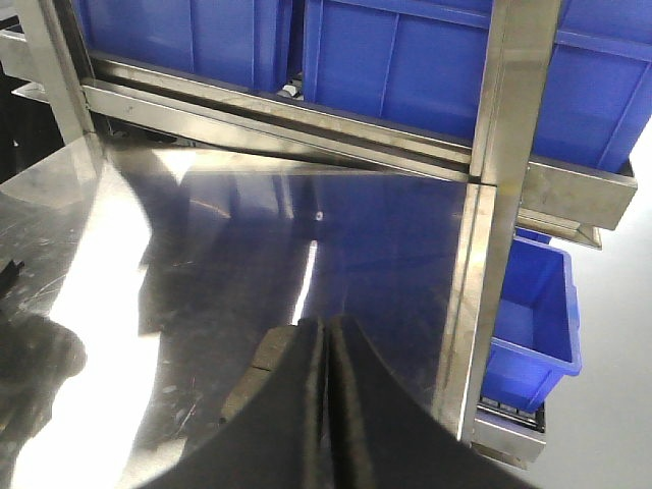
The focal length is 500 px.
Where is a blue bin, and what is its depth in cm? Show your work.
Pixel: (542, 280)
Endpoints: (524, 411), (557, 250)
Span in pixels = √((557 - 524)² + (411 - 250)²) = 164 px
Real span ≈ 38.5 cm
Depth = focal length × real span / span in pixels = 500 × 38.5 / 164 = 117.4 cm
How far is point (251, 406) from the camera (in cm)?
7.9
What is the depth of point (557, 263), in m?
1.19
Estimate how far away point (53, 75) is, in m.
0.74
